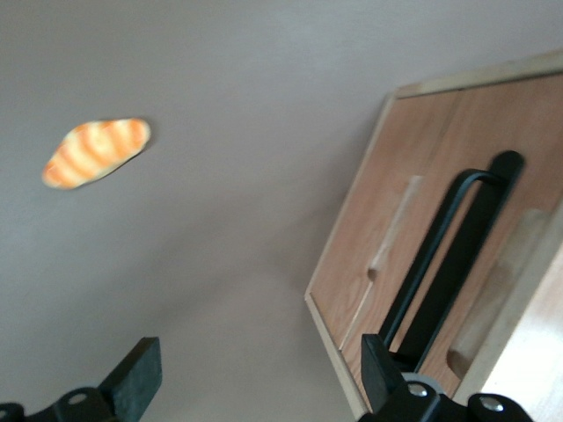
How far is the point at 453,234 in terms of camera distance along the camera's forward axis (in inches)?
10.75

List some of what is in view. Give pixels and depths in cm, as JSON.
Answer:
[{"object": "handle", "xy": [449, 264], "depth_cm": 26.4}]

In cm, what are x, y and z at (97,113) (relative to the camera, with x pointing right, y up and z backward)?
(-23.4, 12.8, -42.6)

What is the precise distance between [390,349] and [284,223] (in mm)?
246

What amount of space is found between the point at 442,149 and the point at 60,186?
455 millimetres

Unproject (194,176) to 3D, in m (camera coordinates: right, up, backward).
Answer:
(-0.120, 0.054, -0.461)

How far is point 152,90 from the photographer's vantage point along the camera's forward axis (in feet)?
1.403

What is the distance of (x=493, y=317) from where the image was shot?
0.221 m

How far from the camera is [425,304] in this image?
10.87 inches

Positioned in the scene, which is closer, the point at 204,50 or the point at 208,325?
the point at 204,50

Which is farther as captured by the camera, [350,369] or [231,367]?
[231,367]

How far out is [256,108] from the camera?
45.0cm

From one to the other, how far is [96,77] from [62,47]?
48mm

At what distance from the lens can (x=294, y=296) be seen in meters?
0.526

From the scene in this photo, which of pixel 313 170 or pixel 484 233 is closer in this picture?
pixel 484 233

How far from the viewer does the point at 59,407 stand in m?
0.097

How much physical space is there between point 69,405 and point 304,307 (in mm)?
455

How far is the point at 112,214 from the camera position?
0.459m
